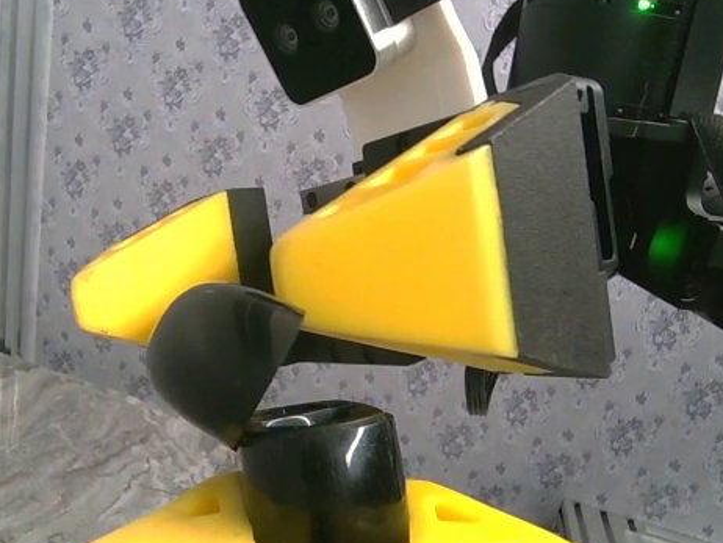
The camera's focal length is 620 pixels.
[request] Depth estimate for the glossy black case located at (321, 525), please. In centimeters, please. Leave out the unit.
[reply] 6.8
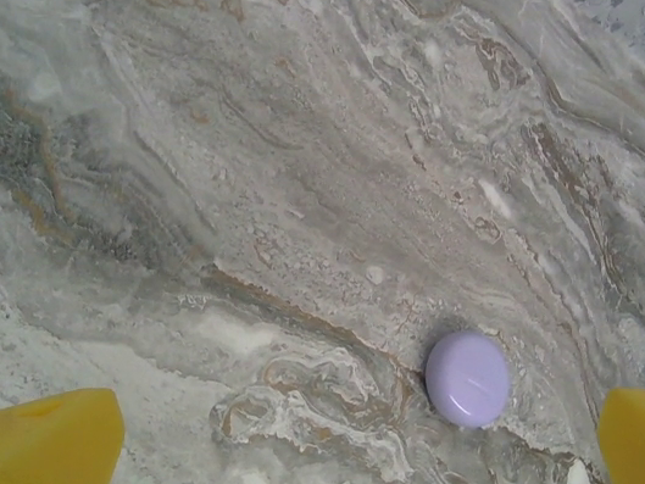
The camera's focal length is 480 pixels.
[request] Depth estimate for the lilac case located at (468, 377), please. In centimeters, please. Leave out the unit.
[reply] 24.5
